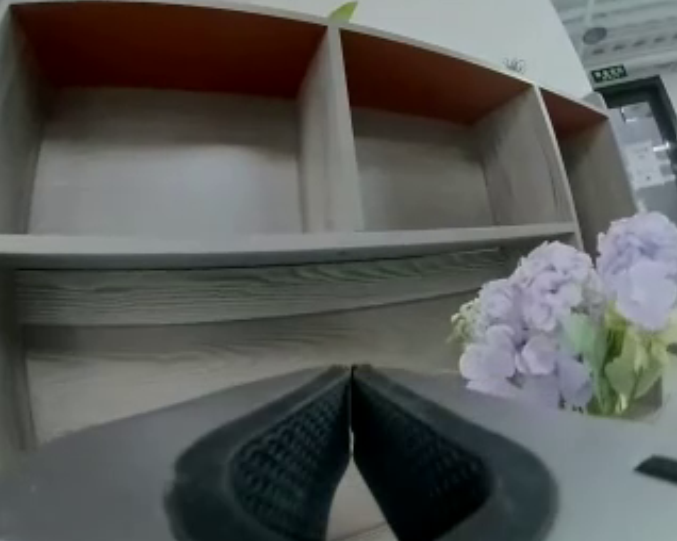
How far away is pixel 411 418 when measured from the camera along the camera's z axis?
0.085 m

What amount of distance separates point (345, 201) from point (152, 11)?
0.242m

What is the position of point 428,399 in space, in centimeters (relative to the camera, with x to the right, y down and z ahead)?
(2.6, 3.8, 9.0)

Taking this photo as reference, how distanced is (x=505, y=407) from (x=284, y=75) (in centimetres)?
36.6

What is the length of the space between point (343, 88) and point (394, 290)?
235 millimetres

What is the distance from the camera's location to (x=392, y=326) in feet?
1.265

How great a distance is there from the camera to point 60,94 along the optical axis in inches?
10.38

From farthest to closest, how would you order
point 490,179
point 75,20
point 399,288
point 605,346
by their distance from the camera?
point 490,179 → point 399,288 → point 75,20 → point 605,346

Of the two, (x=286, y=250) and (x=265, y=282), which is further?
(x=265, y=282)

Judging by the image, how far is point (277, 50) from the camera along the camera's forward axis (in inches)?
10.78

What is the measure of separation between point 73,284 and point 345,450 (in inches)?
11.59

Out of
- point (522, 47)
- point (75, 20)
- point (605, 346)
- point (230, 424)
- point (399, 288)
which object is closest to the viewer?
point (230, 424)

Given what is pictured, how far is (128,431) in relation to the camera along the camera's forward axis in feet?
0.227

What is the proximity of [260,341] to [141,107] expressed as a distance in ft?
0.963

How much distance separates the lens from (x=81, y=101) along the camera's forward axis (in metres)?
0.274

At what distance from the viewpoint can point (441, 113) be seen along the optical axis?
0.437m

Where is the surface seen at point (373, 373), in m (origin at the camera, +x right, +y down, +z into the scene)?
(0.012, 0.035, 0.109)

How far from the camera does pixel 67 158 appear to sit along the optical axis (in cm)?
27.0

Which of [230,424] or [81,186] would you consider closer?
[230,424]

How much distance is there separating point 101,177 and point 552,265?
392 mm

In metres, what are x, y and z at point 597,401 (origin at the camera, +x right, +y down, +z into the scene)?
(0.138, 0.076, 0.145)

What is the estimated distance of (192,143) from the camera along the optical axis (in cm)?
32.1
